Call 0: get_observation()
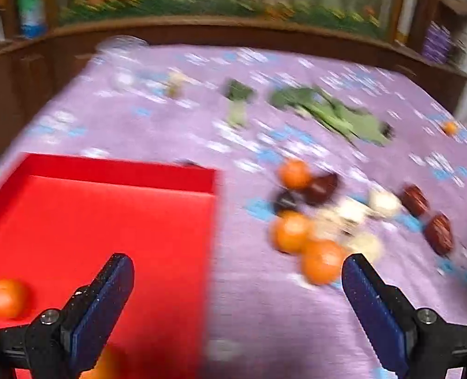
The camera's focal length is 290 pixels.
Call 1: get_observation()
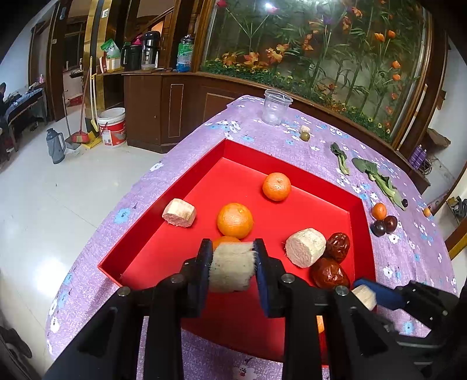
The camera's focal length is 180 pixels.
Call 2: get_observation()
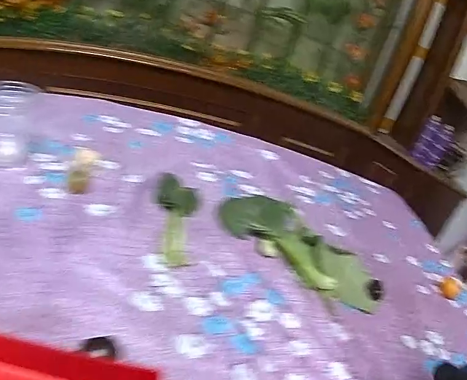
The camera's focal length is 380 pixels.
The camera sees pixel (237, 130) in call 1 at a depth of 36.2 centimeters.
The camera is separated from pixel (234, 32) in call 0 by 118.0 centimeters.
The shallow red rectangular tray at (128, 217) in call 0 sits 25.7 centimeters from the camera.
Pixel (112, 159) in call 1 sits 134.0 centimeters from the camera.
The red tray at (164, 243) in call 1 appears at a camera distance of 15.7 centimeters.
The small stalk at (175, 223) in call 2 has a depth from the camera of 37.8 centimeters.
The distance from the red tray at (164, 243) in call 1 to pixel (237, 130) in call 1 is 28.4 centimeters.
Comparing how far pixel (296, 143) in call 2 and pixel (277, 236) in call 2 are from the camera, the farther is pixel (296, 143) in call 2.
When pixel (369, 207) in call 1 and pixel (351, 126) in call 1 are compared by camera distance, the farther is pixel (351, 126) in call 1.
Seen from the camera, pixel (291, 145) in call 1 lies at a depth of 37.9 centimeters.
